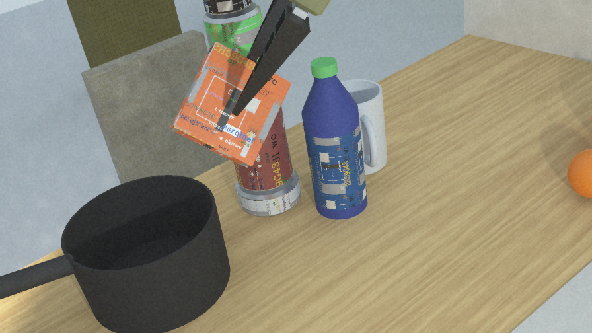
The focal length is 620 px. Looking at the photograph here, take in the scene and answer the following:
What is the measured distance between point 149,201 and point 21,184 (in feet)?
5.613

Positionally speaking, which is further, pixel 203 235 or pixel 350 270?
pixel 350 270

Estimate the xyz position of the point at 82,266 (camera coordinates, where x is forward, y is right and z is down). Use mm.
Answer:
(620, -215, 101)

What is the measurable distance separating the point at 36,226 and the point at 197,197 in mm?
1477

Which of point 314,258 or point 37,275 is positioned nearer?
point 37,275

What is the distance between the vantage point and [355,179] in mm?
753

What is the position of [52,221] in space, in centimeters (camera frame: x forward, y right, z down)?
(202.5, -80.1, 18.2)

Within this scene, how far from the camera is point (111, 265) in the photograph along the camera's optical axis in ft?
2.491

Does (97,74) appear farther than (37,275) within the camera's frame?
Yes

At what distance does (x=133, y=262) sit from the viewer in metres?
0.759

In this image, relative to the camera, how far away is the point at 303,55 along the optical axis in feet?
9.510

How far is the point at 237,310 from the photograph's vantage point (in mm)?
669

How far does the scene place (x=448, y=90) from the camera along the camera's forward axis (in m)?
1.027

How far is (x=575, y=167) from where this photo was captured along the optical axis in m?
0.725

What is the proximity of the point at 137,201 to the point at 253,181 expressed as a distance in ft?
0.478

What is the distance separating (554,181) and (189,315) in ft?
1.569

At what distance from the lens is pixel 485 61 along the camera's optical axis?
1102mm
